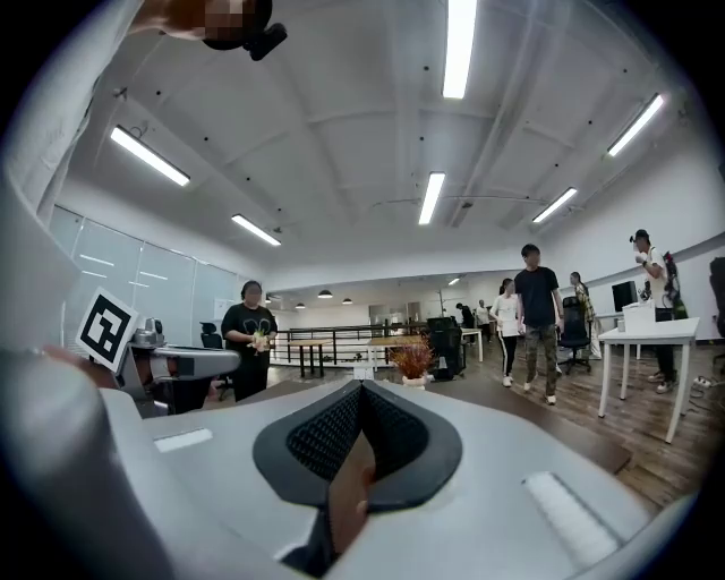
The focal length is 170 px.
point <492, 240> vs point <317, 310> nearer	point <492, 240>
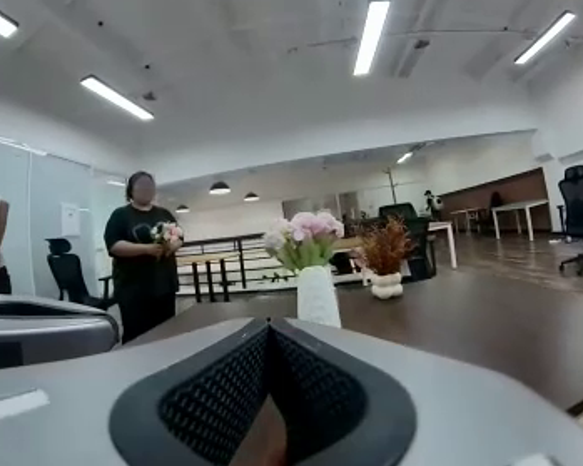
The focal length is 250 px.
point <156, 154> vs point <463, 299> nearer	point <463, 299>
